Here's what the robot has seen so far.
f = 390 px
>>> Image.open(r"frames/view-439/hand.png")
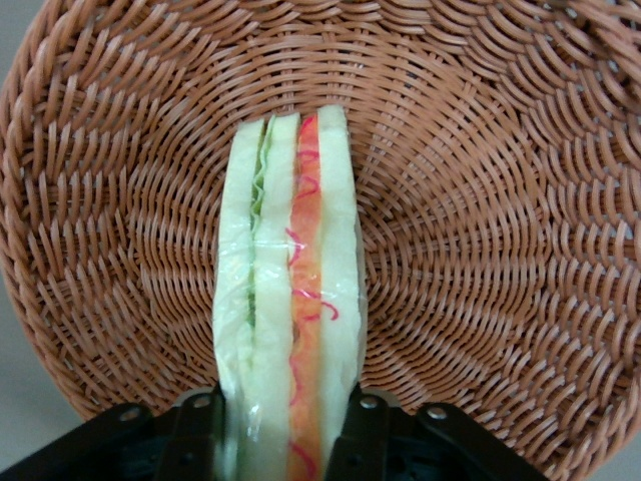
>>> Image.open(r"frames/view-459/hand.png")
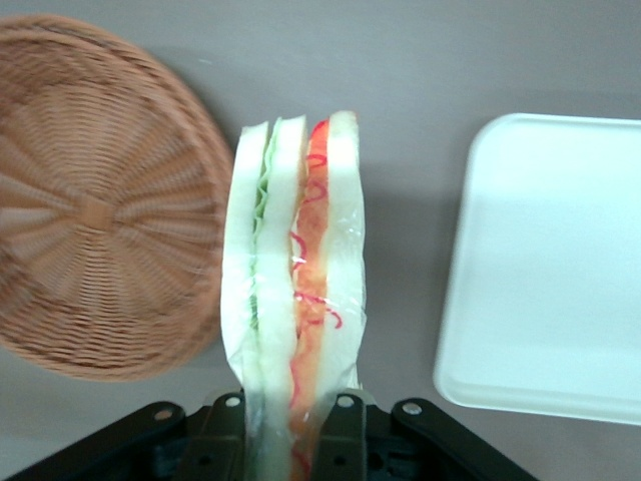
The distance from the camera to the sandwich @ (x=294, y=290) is 125 mm.
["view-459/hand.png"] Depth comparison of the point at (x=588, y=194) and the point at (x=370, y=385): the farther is the point at (x=370, y=385).
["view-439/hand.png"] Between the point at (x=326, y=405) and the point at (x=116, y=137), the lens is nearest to the point at (x=326, y=405).
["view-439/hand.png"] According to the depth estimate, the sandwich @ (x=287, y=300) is 131 mm from the camera.
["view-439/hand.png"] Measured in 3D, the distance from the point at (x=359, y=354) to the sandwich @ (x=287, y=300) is 30 mm.
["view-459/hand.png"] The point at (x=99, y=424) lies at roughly 432 mm from the camera.
